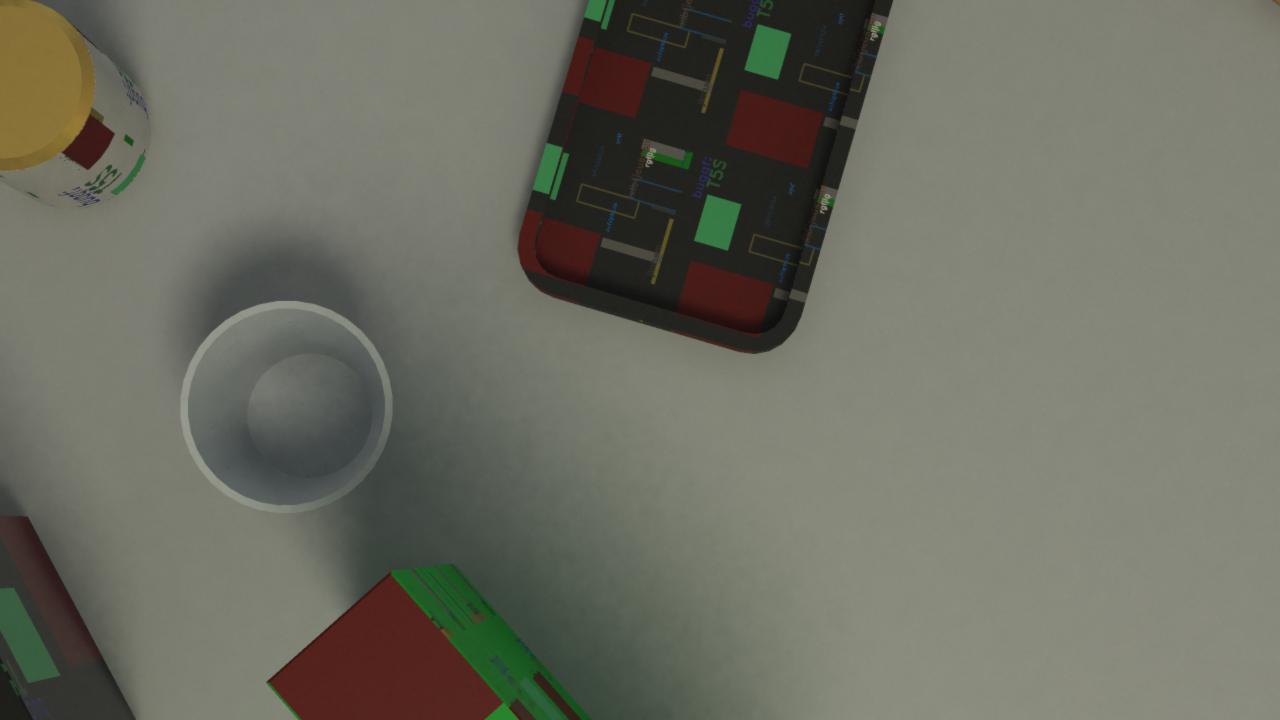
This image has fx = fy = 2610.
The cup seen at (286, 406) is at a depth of 109.1 centimeters.
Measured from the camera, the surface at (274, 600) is 109.0 centimeters away.
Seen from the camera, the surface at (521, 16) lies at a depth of 110.7 centimeters.
